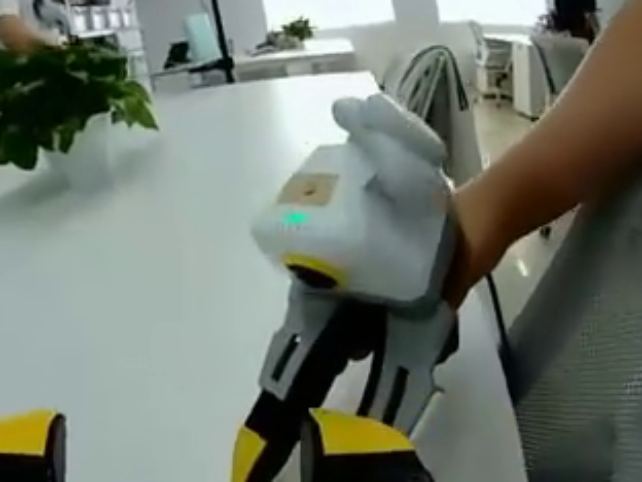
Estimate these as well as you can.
Looking through the camera, the green plant at (48,97) is about 603 mm away.
The spot at pixel (461,217) has a depth from the camera of 233 mm.
The range from the camera to the spot at pixel (546,398) is 264 mm.
